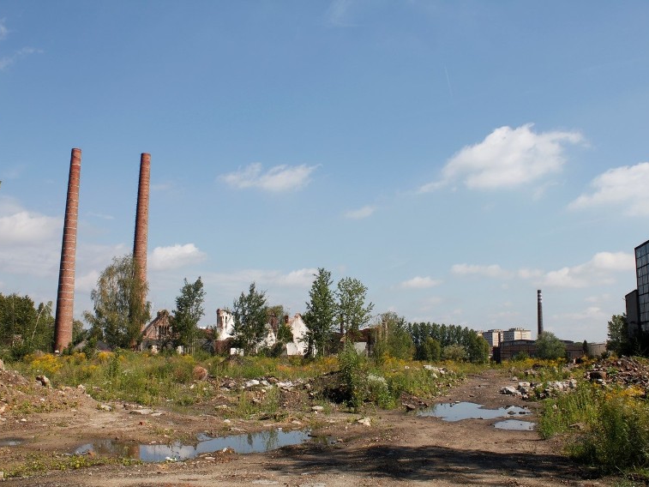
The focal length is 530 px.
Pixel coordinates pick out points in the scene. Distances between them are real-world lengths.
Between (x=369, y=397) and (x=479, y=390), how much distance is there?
777 centimetres

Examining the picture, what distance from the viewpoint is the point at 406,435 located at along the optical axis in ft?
35.7

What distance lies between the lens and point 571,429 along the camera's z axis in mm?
10534

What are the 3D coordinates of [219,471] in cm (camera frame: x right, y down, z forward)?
(-156, 336, 775)

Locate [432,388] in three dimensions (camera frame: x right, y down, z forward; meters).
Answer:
(4.16, 5.60, 20.23)

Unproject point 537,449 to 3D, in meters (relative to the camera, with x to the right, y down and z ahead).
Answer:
(3.76, 3.65, 9.29)

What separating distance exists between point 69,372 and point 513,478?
53.9ft

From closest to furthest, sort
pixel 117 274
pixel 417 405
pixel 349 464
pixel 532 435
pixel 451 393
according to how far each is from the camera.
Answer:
pixel 349 464 < pixel 532 435 < pixel 417 405 < pixel 451 393 < pixel 117 274

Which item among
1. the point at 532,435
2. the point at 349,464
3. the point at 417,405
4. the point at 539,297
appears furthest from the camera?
the point at 539,297

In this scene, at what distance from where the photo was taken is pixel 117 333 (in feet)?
143

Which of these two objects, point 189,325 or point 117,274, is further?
point 117,274

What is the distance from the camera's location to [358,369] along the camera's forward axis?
16.5m

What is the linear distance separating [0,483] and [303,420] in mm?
7637

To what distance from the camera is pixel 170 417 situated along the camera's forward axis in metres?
13.5

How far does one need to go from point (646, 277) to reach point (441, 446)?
32760 mm

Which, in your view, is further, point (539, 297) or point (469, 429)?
point (539, 297)

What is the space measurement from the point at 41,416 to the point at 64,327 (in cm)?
3035

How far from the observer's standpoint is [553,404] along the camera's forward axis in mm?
14088

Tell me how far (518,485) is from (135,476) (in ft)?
16.8

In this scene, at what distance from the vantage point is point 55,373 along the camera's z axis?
1844cm

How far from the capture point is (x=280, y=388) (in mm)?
17593

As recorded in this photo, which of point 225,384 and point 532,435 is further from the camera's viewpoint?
point 225,384

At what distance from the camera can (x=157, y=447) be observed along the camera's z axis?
33.6ft
